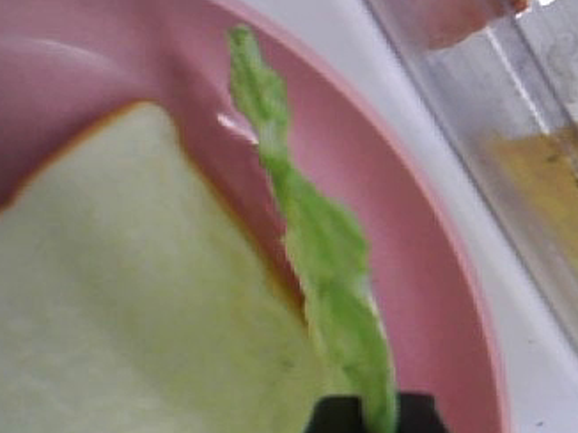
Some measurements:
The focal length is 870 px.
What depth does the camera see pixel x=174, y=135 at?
0.189 m
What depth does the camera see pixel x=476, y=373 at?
0.208 m
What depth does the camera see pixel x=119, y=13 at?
0.188 m
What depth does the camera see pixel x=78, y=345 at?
0.170 m
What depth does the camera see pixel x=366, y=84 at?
0.240 m
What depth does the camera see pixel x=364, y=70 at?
0.241 m
